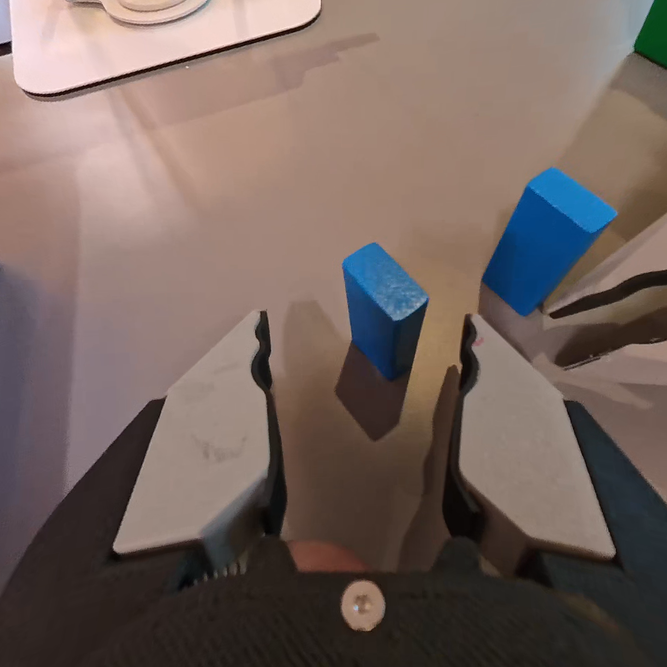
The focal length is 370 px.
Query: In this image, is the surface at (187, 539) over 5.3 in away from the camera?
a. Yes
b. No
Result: b. No
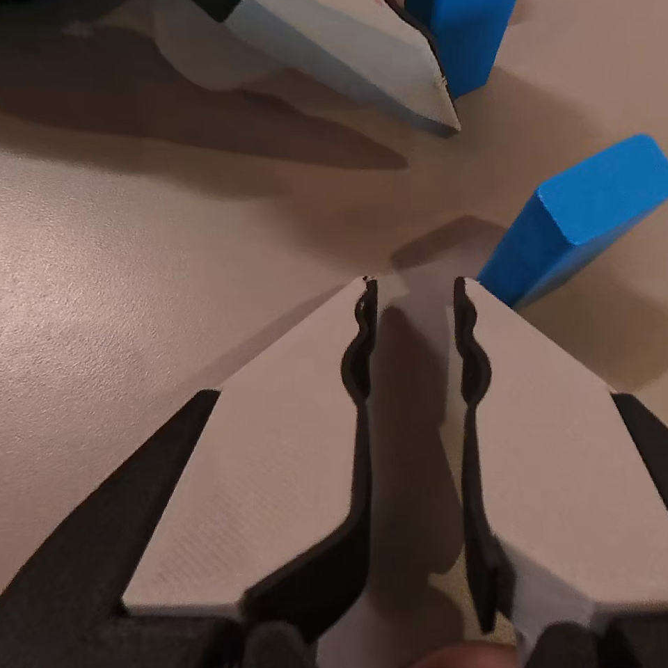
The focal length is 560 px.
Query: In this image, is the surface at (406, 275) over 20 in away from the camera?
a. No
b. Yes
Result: a. No
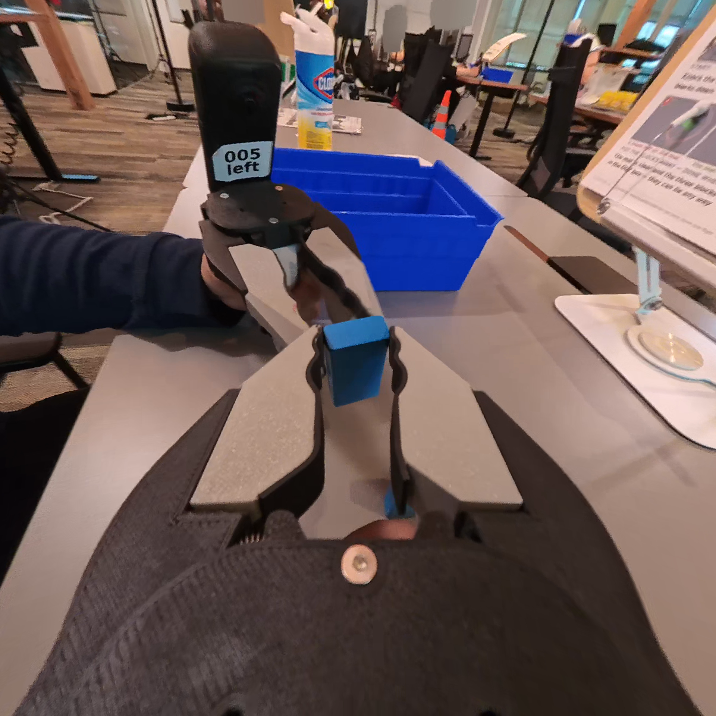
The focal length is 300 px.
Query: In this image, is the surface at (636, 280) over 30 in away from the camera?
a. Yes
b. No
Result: b. No
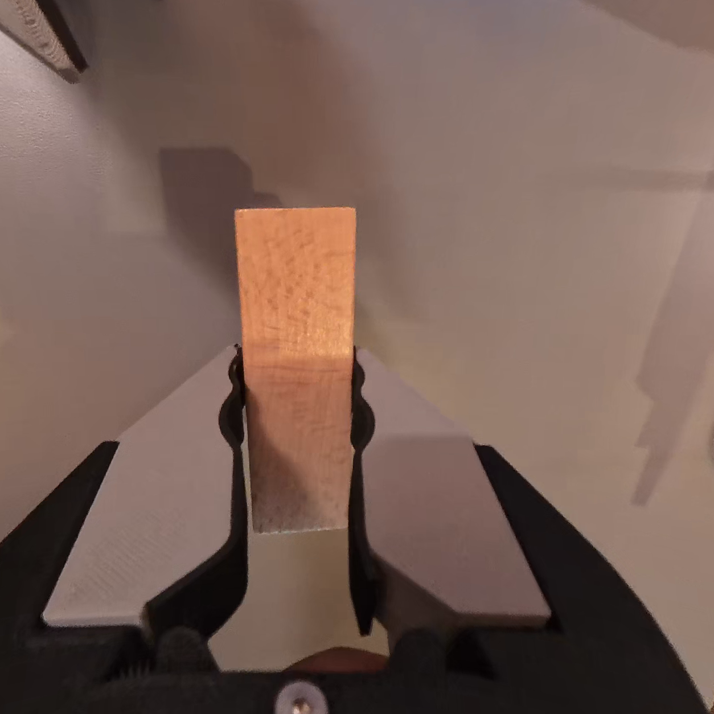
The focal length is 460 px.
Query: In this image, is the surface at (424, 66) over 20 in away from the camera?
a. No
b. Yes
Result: a. No
